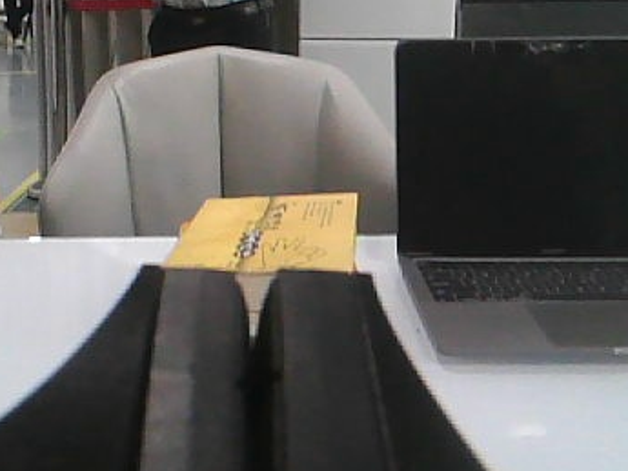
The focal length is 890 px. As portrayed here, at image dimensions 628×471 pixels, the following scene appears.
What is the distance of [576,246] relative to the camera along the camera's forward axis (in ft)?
2.816

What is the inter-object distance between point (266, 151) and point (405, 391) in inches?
43.52

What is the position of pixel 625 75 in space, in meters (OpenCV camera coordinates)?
(0.286, -0.148, 0.834)

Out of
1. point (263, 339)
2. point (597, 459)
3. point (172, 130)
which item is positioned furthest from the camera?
point (172, 130)

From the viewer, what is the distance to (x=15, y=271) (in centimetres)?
82.9

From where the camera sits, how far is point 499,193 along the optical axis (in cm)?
84.6

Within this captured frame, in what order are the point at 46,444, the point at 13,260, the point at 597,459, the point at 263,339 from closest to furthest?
1. the point at 46,444
2. the point at 263,339
3. the point at 597,459
4. the point at 13,260

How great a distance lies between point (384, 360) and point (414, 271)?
0.716m

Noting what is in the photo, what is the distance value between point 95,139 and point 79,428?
105.8cm

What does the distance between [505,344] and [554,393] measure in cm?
5.8

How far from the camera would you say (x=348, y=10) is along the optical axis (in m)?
3.091

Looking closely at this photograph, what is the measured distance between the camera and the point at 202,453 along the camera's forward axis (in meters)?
0.083

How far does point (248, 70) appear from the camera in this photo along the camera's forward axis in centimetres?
119.2

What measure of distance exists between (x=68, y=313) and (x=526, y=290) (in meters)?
0.381

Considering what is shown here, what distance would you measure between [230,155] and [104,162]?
0.592 feet

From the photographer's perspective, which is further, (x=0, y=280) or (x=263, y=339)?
(x=0, y=280)

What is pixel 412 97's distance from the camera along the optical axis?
82.6 centimetres

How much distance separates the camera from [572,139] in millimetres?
841

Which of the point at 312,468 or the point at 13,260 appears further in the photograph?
the point at 13,260

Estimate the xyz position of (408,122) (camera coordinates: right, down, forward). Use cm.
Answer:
(8.8, -10.5, 83.0)

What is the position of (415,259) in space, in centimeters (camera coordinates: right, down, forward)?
(9.4, 2.1, 84.1)

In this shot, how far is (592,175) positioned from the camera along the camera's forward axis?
33.40 inches

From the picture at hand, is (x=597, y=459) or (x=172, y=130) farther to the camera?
(x=172, y=130)
